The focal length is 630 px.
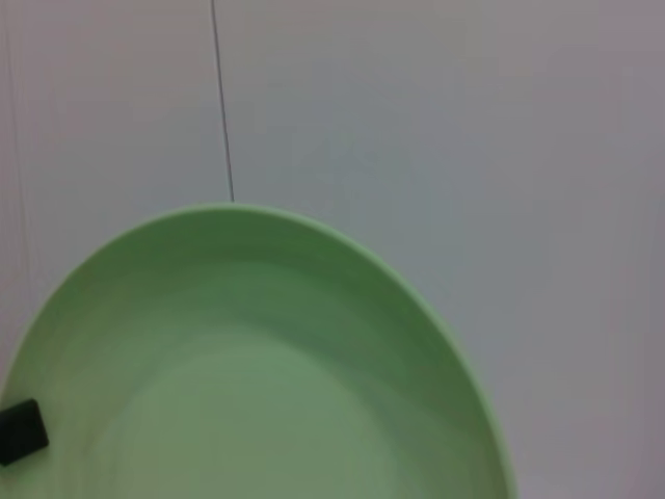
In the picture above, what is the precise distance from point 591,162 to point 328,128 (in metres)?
0.18

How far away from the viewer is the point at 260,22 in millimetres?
492

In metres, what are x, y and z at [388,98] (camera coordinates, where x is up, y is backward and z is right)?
(0.108, -0.444, 0.034)

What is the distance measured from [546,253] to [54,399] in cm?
33.0

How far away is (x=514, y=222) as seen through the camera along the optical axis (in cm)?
40.8

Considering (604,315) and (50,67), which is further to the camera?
(50,67)

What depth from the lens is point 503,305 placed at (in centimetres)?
41.4

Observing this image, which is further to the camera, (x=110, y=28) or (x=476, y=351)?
(x=110, y=28)

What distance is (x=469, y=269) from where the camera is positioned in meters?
0.42

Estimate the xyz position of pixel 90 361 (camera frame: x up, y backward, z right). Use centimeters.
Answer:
(-7.2, -41.3, -16.2)

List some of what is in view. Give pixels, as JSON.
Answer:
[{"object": "plate", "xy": [271, 375]}]

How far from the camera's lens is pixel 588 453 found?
394 mm

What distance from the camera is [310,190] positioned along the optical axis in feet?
1.57

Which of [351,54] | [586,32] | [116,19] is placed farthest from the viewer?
[116,19]

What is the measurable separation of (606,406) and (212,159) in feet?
1.14

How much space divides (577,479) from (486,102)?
0.807 feet

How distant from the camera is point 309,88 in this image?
47.5cm

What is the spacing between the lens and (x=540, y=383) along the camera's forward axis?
406 mm
